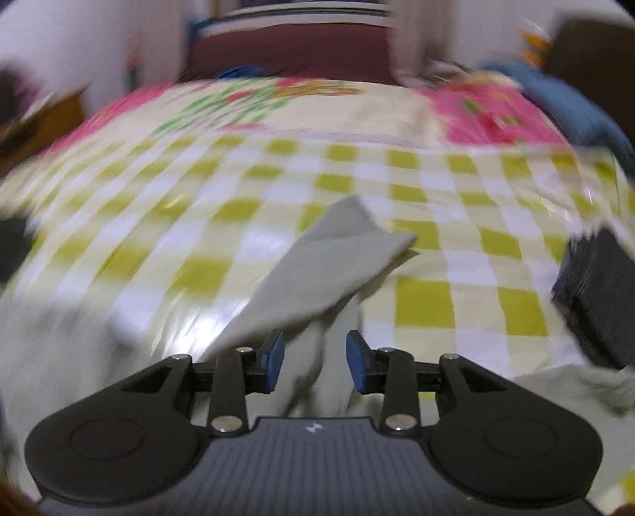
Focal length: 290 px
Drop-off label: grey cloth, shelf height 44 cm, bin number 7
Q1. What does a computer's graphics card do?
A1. It processes and produces the images shown on the screen.

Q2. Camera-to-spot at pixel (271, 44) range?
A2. 165.3 cm

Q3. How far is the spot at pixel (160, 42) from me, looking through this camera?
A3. 161.6 cm

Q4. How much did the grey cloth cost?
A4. I can't tell the grey cloth's price from a photo.

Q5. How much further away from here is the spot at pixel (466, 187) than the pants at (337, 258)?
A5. 12.3 cm

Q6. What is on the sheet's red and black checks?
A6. The checks are yellow-green and white, not red and black, and a grey cloth lies on them.

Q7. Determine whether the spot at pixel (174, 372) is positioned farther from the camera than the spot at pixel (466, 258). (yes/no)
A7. No

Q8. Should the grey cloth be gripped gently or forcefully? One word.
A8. Gently

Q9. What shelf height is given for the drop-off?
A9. The shelf height given is 44 cm.

